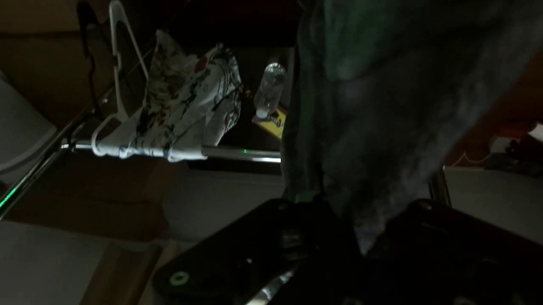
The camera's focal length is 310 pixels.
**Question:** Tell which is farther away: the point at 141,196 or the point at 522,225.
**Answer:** the point at 522,225

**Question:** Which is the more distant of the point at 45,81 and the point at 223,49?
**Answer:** the point at 45,81

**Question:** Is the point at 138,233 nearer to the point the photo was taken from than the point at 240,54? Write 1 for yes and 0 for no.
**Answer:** 0

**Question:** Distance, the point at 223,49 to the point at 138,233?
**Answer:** around 0.895 m

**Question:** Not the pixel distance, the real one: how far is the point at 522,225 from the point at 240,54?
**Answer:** around 1.423 m

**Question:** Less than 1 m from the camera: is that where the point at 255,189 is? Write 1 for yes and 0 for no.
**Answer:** 0

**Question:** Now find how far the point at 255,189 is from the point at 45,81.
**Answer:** around 0.916 m

